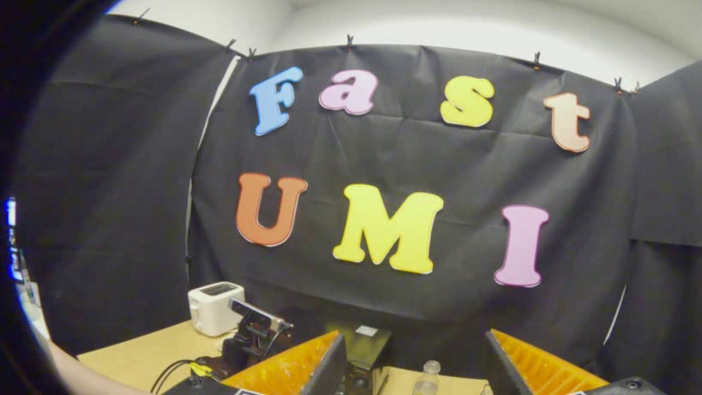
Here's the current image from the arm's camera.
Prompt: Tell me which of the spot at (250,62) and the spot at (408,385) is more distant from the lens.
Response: My answer is the spot at (250,62).

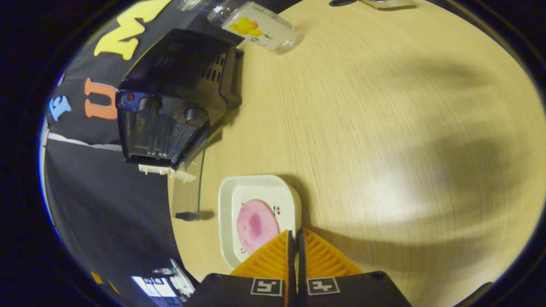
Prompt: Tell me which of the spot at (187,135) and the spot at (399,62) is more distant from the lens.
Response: My answer is the spot at (187,135).

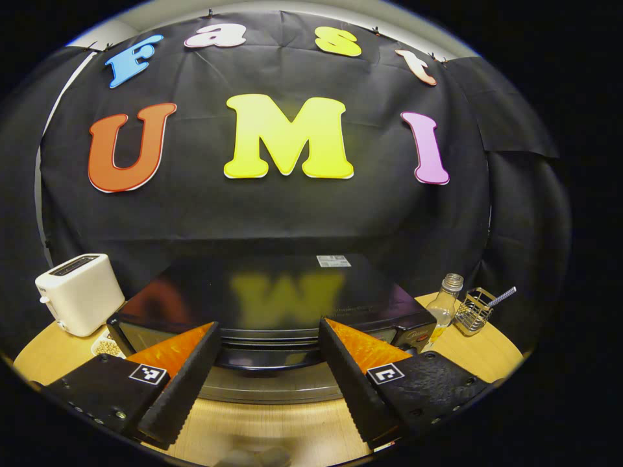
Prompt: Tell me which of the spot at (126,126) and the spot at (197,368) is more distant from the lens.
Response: My answer is the spot at (126,126).

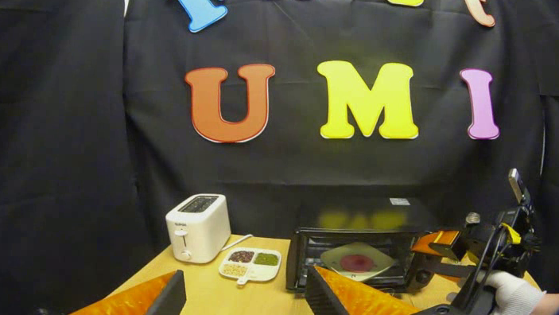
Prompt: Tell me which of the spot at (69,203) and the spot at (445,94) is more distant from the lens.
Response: My answer is the spot at (445,94).

